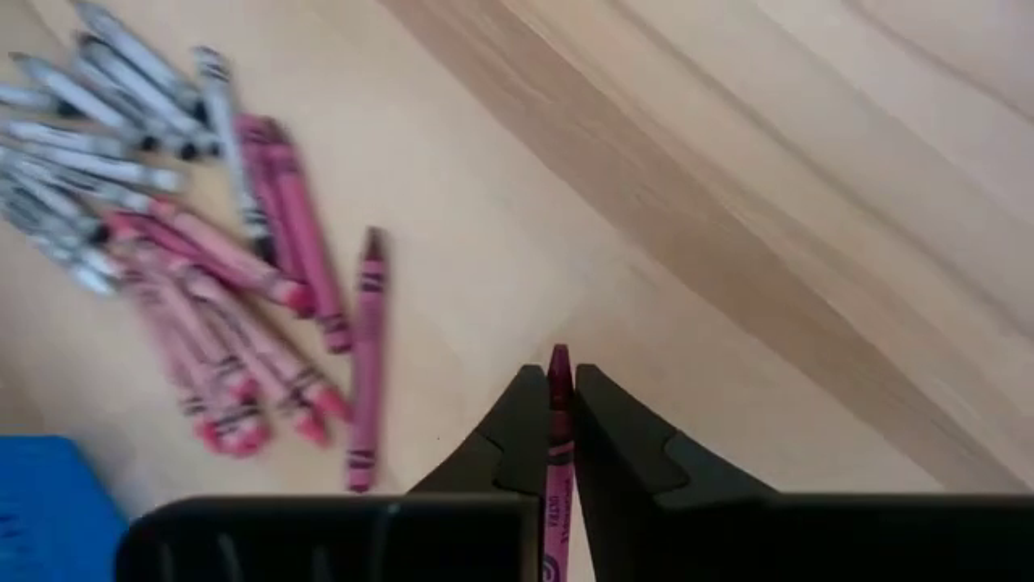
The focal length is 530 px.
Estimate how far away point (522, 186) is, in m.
0.169
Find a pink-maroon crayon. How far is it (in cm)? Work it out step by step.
Position in the image: (302, 225)
Edge pixels: (271, 120), (344, 352)
Apparent size = sqrt((344 - 271)**2 + (352 - 120)**2) = 243 px
True size ~ 9.2 cm
Distance from the camera = focal length * true size / apparent size = 530 * 9.2 / 243 = 20.1 cm
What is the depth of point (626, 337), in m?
0.160
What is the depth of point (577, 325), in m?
0.164
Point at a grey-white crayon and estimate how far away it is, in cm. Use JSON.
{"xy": [109, 29], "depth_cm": 21.5}
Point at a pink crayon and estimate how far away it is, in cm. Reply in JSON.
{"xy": [252, 128], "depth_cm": 19.5}
